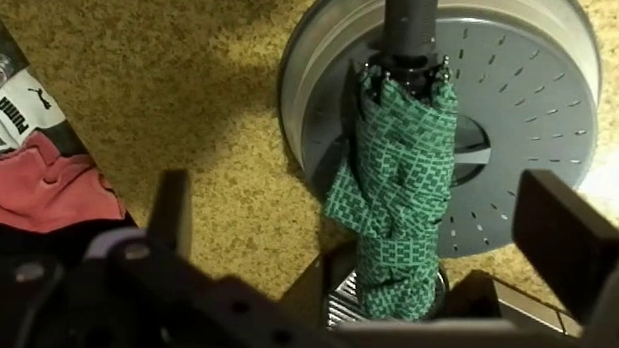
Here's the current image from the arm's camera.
[request] distance from camera to the round grey dish located at (537, 110), in cm? Number only.
[reply] 43.7
[request] Relative to the camera, is the green canopy located at (399, 192) farther off than the ribbed drip tray located at (344, 303)? Yes or no?
[reply] No.
[request] What's the as-the-crow-flies distance from the ribbed drip tray located at (344, 303) to the round grey dish located at (537, 110), in cm? Number only.
[reply] 25.0
[request] The umbrella located at (408, 137): how much farther than the spot at pixel (578, 259), in cm? Number only.
[reply] 25.0
[request] Which sits in front relative to the camera, the spot at pixel (280, 121) or the spot at pixel (91, 295)?
[reply] spot at pixel (91, 295)
[request] Looking at this photo, what's the depth of the spot at pixel (334, 20), in cm? Number only.
[reply] 45.9
